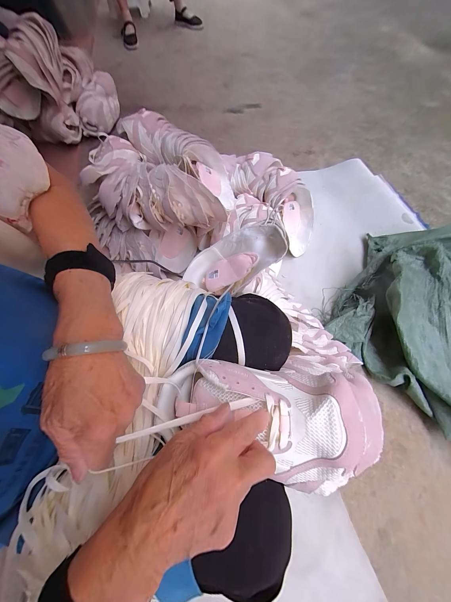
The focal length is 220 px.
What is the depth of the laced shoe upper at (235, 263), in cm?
47.9
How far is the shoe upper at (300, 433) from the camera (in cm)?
25.1
